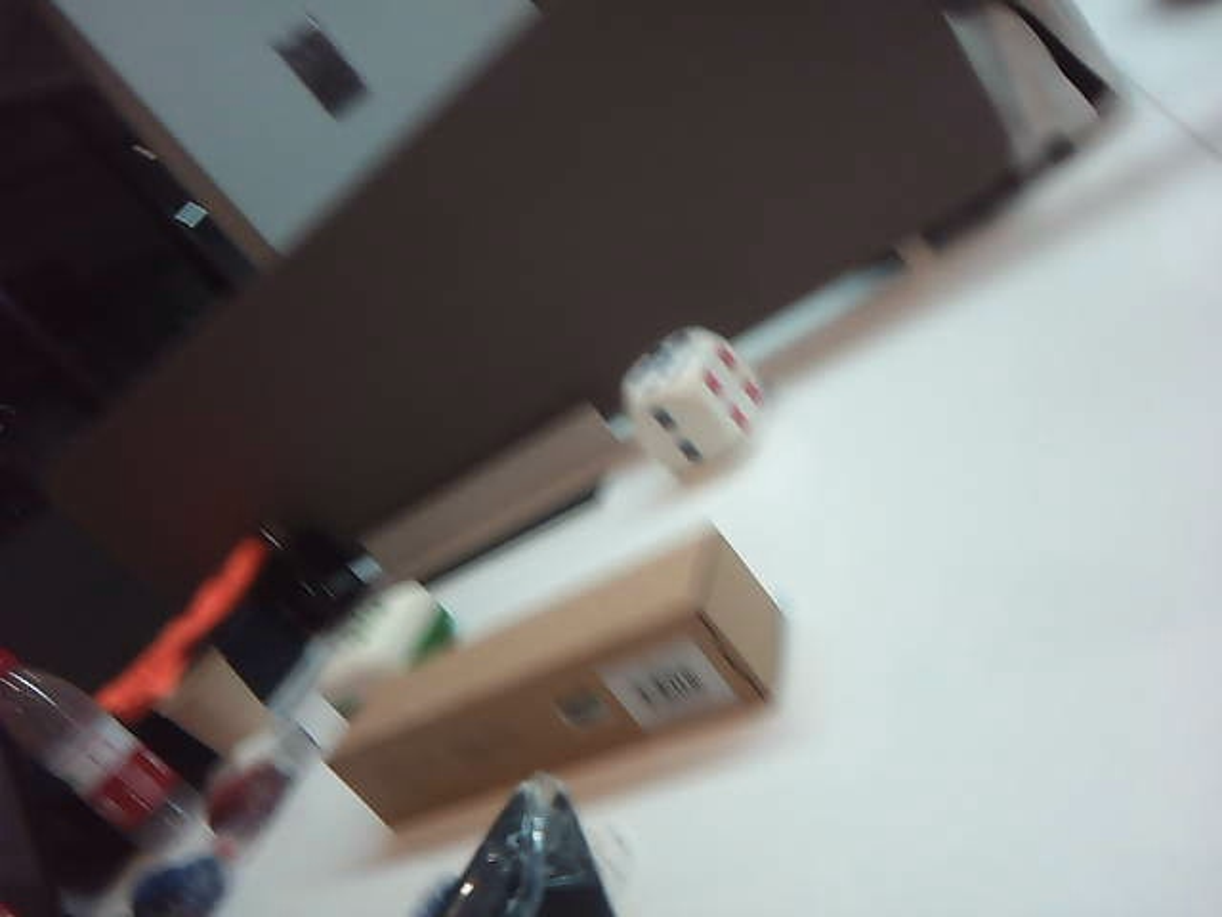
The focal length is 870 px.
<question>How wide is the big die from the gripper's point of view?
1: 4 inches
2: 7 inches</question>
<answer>1</answer>
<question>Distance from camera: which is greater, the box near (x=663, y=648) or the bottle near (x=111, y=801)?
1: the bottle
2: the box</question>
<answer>1</answer>
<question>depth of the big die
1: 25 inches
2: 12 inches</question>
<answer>1</answer>
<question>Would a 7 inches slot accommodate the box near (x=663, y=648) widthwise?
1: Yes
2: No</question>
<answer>1</answer>
